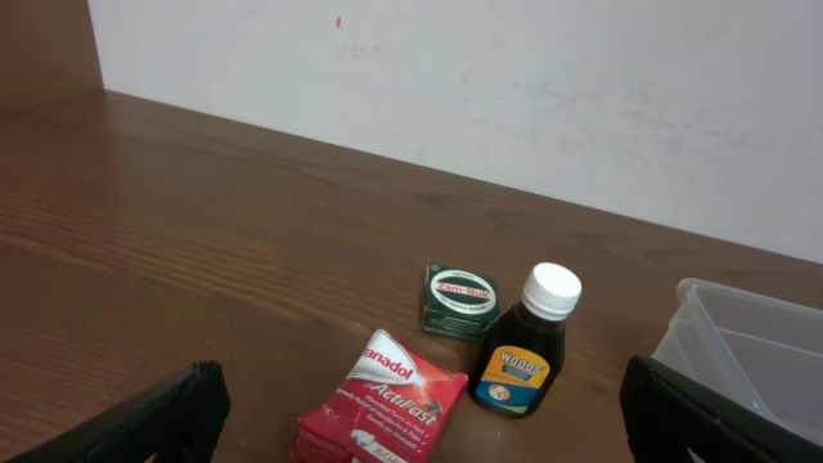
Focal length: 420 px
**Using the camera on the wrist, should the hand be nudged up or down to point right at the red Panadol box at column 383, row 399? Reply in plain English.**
From the wrist cam's viewpoint, getting the tool on the red Panadol box at column 383, row 399 means going down.

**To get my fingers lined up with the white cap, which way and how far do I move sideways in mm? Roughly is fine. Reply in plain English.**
Seen from the wrist camera, the white cap is offset from the fingertips by 77 millimeters to the right.

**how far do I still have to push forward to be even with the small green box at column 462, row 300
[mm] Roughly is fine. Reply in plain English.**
The axial distance from the jaws to the small green box at column 462, row 300 is 210 millimeters.

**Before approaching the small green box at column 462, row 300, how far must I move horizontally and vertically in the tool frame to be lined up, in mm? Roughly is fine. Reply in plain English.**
In the gripper frame, pointing the fingers straight at the small green box at column 462, row 300 calls for a shift of 39 millimeters to the right and 126 millimeters down.

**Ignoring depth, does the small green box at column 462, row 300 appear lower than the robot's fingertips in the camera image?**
No.

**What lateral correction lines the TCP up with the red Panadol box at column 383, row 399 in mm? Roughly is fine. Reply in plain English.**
The left-right offset of the red Panadol box at column 383, row 399 with respect to the end effector is 17 millimeters to the left.

